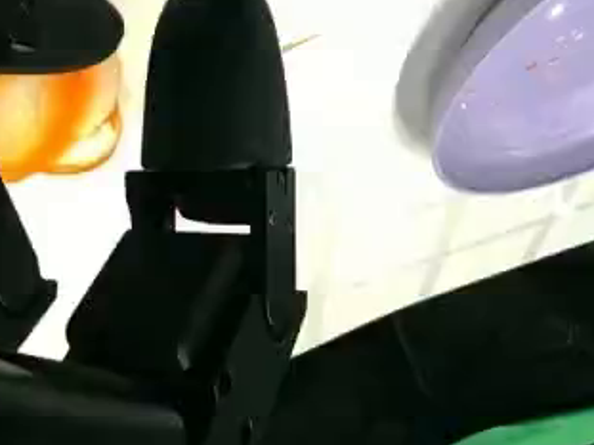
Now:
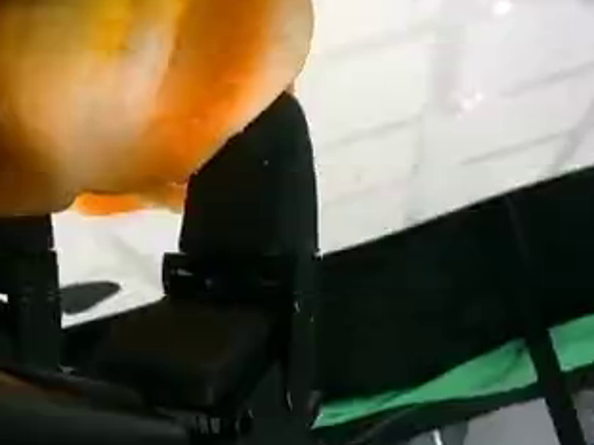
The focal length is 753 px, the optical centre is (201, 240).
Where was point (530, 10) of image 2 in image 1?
[377, 160]
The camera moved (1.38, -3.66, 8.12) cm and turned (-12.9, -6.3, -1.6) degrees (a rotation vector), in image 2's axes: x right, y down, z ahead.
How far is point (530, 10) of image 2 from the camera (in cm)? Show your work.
Same point in image 1: (377, 160)
Lens distortion: small
Without the rotation = (377, 160) rotated by (12.9, 6.3, 1.6) degrees = (484, -18)
Parallax in x = 484 - 530 = -46 px
Pixels from centre = 484 - 201 = 283 px
Depth = (focal length × move right - pixels from centre × move ahead) / parallax = (753 × 1.38 - 283 × 8.12) / (-46) = (1039.14 - 2297.96) / (-46) = -1258.82 / (-46) = 27.4 cm
